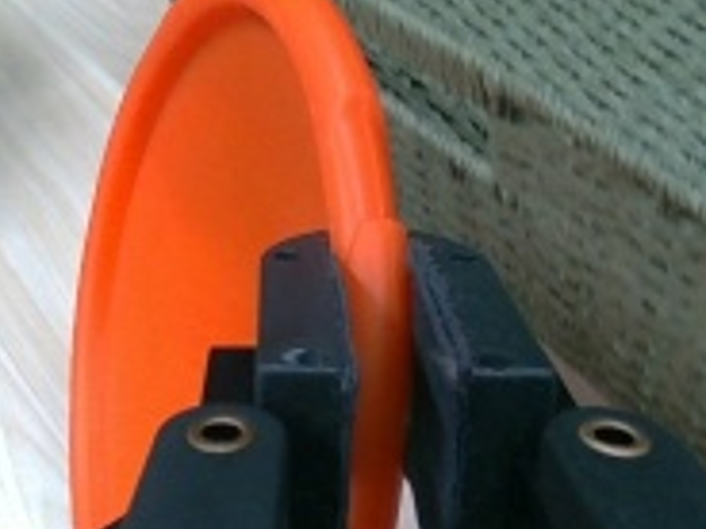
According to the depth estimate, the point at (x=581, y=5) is 15.9 in from the camera.
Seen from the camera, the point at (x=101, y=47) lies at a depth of 18.2 in.
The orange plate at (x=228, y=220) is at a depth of 7.7 in.
